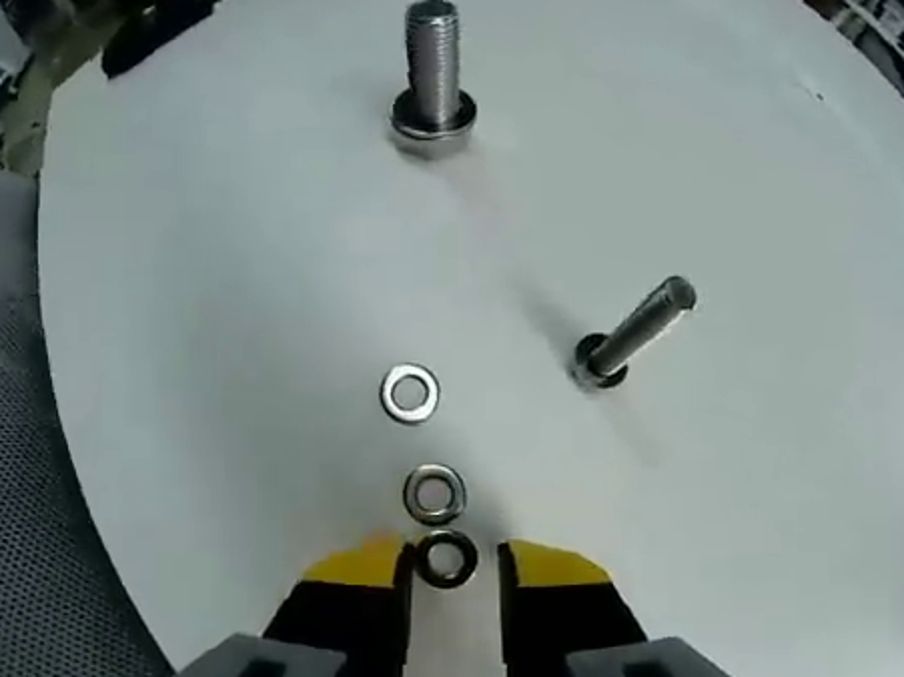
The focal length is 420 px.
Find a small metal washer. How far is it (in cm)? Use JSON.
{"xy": [407, 371], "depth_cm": 13.9}
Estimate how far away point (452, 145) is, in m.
0.166
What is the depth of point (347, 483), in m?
0.129
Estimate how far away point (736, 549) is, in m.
0.118
